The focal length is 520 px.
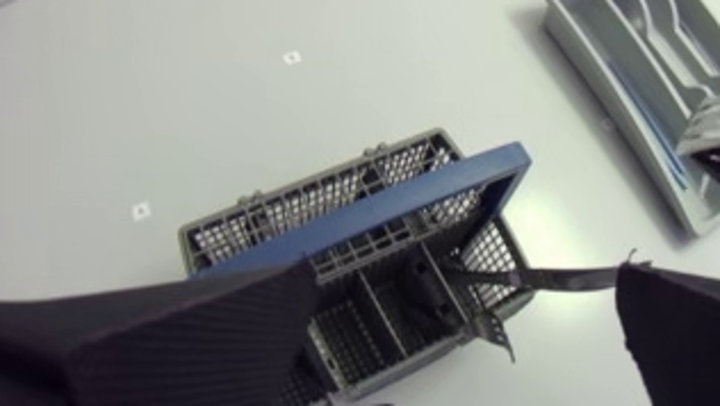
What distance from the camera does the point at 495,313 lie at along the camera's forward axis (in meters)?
0.349

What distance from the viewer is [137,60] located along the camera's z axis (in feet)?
1.782

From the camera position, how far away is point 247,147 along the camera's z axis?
0.514 m

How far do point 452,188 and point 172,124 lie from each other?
35.6 cm

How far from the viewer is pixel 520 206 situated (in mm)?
511

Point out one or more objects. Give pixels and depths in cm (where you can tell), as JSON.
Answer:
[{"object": "organizer", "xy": [616, 37], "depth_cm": 57.9}, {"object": "basket", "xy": [354, 238]}]

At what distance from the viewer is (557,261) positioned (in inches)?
19.30

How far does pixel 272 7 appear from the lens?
0.587 m

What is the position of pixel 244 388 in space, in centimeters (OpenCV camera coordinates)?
(-2.1, 3.2, 8.4)

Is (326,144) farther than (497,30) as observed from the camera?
No

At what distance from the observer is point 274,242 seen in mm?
255

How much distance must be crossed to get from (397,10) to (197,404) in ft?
1.960

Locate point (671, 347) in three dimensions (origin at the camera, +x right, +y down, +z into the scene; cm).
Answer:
(5.2, 2.7, 7.5)

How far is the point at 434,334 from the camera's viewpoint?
0.412 m

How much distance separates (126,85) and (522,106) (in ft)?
1.489

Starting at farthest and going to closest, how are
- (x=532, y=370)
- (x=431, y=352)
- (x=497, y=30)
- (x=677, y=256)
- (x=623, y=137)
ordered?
1. (x=497, y=30)
2. (x=623, y=137)
3. (x=677, y=256)
4. (x=532, y=370)
5. (x=431, y=352)

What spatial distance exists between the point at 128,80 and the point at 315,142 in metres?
0.230

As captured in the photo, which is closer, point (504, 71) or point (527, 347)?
point (527, 347)
